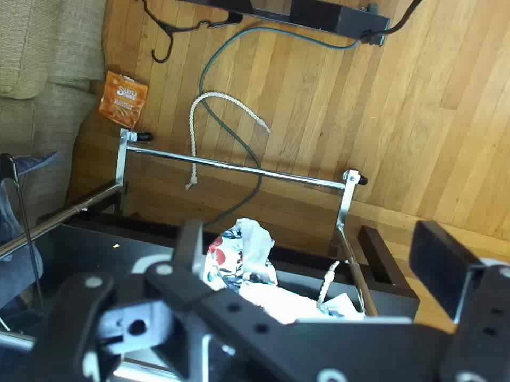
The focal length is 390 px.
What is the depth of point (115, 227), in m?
0.96
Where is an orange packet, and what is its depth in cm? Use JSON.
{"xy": [122, 100], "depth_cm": 128.0}
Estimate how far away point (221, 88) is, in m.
1.24
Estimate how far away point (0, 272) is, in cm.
78.5
